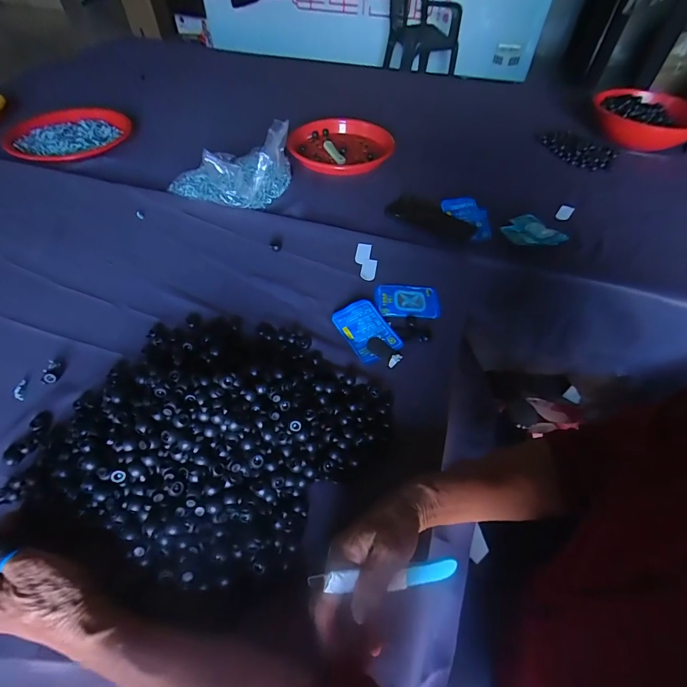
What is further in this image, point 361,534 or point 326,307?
point 326,307

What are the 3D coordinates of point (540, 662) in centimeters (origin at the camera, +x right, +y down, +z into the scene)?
(16.8, 27.2, 32.0)

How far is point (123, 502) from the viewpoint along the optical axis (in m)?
0.340

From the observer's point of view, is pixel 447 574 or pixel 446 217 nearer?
pixel 447 574

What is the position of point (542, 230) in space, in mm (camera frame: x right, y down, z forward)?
(369, -210, 694)

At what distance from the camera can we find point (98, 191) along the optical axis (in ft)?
2.271

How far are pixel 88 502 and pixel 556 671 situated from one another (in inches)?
16.85

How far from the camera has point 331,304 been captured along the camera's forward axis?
1.835 feet

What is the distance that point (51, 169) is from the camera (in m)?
0.733

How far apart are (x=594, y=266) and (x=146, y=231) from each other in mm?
766

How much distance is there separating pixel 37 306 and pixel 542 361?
91.7 cm

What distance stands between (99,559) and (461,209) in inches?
28.98

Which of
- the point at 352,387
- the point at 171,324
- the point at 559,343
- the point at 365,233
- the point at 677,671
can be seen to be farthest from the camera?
the point at 559,343

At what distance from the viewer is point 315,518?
374 mm

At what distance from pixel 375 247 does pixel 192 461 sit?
441 millimetres

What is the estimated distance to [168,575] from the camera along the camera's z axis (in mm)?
322

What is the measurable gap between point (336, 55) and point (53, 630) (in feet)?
9.375

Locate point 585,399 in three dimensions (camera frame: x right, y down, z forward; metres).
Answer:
(0.664, 0.154, 1.030)

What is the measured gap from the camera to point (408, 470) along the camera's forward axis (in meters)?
0.412

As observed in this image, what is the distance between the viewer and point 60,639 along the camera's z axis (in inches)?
10.79

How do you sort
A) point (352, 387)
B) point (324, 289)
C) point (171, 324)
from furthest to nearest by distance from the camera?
point (324, 289)
point (171, 324)
point (352, 387)

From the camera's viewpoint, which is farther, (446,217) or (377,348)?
(446,217)

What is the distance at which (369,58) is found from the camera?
91.68 inches
